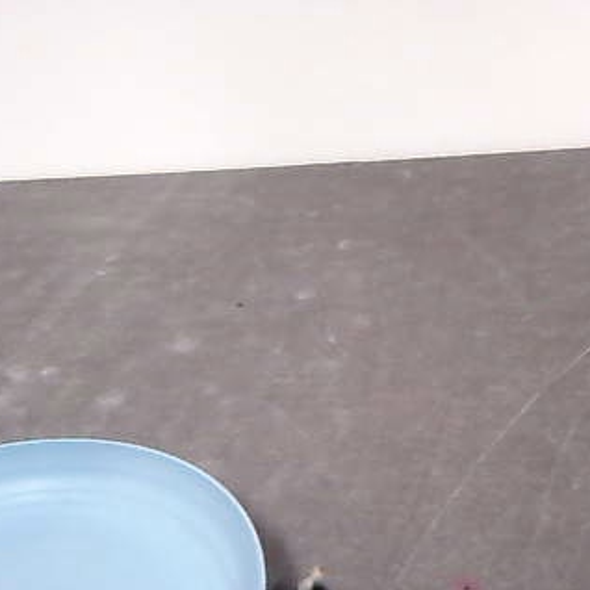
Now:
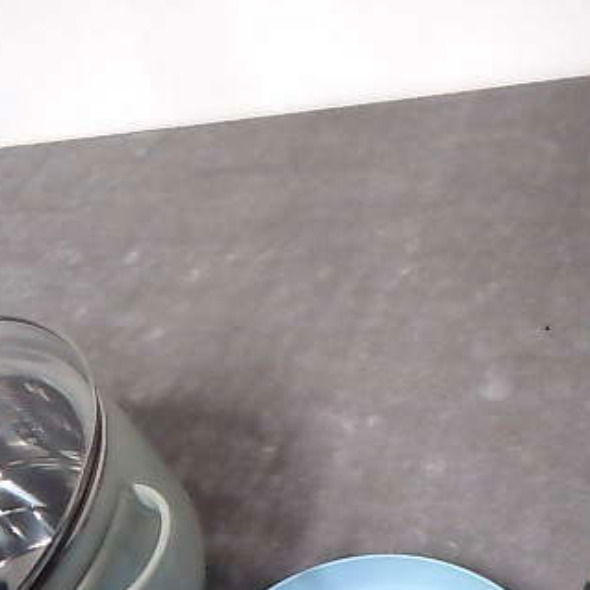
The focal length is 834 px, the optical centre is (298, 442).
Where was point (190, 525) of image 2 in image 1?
out of view
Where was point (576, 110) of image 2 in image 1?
[274, 184]
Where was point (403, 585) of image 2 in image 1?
[53, 480]
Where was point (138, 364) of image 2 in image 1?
out of view
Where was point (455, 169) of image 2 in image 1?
[162, 213]
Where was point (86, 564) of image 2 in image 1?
out of view
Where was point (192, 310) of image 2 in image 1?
out of view
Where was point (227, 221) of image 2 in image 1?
out of view
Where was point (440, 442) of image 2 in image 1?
[120, 383]
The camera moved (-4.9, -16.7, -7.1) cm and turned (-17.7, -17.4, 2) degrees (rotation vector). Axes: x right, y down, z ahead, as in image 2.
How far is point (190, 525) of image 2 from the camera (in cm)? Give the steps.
In image 1: out of view, so can't triangulate
Depth ≈ 44.4 cm
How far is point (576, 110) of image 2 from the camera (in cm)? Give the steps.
In image 1: (274, 184)
Lens distortion: small
Without the rotation = (274, 184) rotated by (17.7, 17.4, -2) degrees = (537, -164)
Shift in y = -164 - 110 = -274 px
Pixels from centre = -164 - 442 = -606 px
Depth = (focal length * move down - pixels from centre * move ahead) / shift = (834 * (-16.7) - (-606) * (-7.1)) / (-274) = (-13927.8 - 4302.6) / (-274) = -18230.4 / (-274) = 66.5 cm
